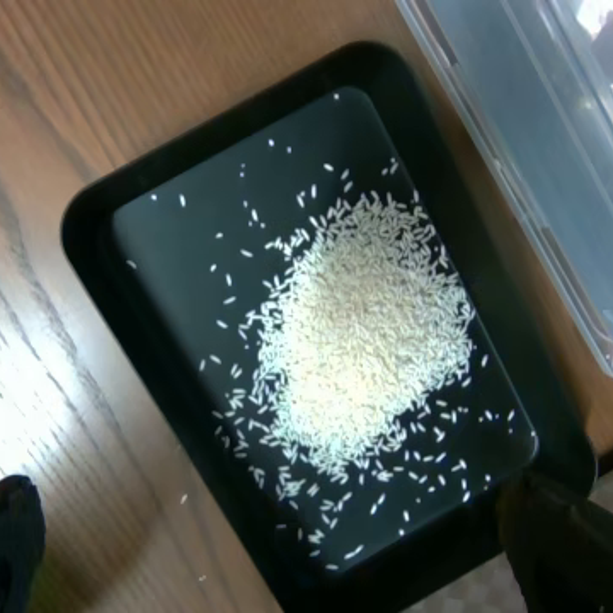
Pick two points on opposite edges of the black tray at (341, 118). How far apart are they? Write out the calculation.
True size ≈ 29.2 cm
Opposite edges: (214, 120), (462, 572)
Apparent size = √((462 - 214)² + (572 - 120)²) = 516 px
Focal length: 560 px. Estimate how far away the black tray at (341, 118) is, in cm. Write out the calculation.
Distance from the camera = focal length × true size / apparent size = 560 × 29.2 / 516 = 31.7 cm
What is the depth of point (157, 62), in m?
0.29
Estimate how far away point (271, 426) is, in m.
0.31
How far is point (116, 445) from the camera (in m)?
0.31
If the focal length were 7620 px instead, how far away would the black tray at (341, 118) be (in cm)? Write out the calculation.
Distance from the camera = focal length × true size / apparent size = 7620 × 29.2 / 516 = 431.2 cm
